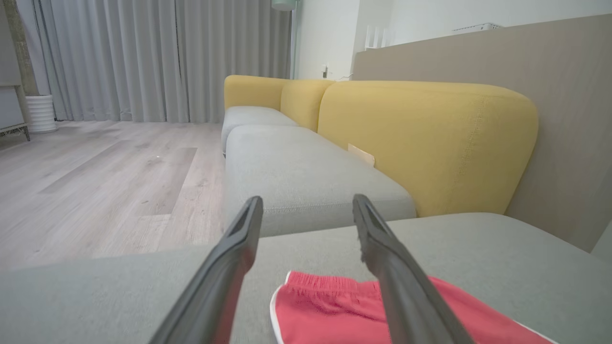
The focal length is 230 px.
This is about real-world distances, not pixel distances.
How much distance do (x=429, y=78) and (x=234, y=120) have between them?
1.274 meters

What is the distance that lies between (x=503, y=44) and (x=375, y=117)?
1.639ft

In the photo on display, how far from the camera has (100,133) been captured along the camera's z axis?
236.6cm

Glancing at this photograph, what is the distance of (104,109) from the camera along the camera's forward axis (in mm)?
2928

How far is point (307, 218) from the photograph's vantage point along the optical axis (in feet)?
1.989

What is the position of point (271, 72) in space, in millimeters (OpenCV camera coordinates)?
(-510, -1617, 3411)

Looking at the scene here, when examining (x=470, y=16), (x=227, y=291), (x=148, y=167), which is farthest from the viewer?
(x=148, y=167)

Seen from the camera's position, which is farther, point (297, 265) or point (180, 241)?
point (180, 241)

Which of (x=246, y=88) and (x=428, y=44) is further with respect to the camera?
(x=246, y=88)

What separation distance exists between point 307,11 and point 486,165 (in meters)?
2.797

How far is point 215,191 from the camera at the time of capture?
4.467 ft

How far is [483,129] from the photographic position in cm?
61.5

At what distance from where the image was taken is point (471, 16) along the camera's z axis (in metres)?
1.142

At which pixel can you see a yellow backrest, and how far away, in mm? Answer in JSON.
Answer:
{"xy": [425, 143], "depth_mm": 746}

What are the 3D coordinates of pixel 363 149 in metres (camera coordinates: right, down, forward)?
(0.266, -0.154, 1.084)

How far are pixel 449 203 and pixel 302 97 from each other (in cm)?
144.4

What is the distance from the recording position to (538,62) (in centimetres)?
69.5

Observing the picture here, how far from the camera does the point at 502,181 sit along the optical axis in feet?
2.312
